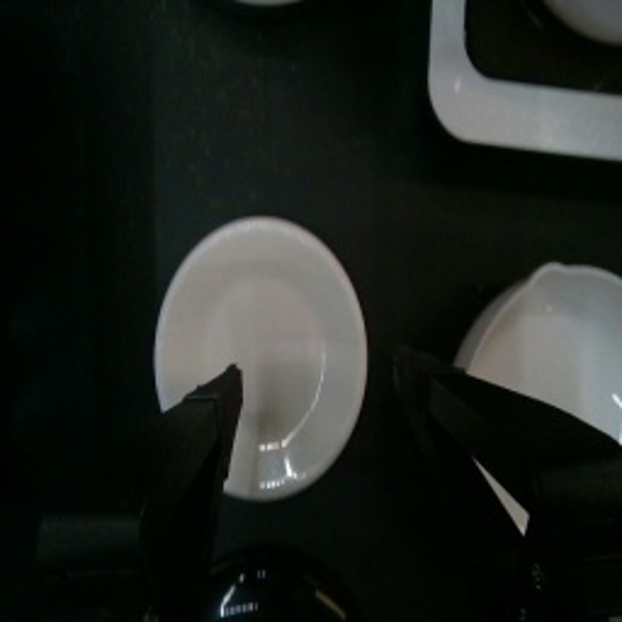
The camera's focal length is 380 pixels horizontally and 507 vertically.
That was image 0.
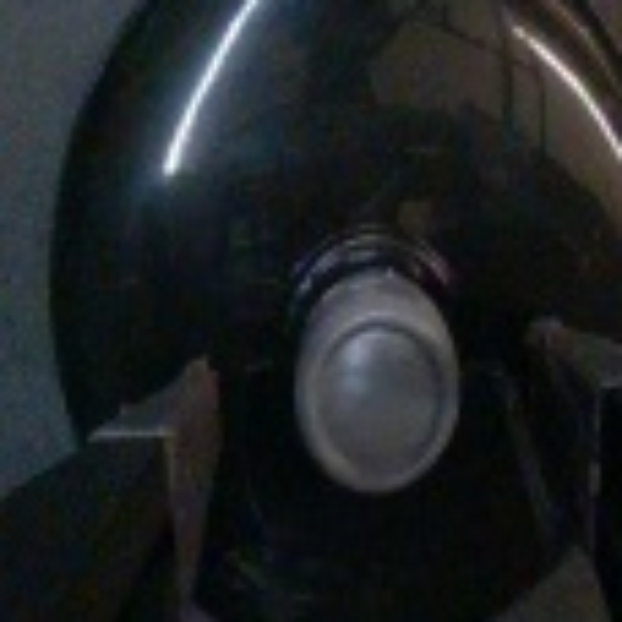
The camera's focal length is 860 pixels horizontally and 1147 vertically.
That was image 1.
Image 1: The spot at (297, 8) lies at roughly 13.8 centimeters from the camera.
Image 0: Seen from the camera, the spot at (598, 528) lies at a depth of 7.1 centimeters.
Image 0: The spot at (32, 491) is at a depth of 20.0 centimeters.
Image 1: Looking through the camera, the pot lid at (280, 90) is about 13.9 centimeters away.
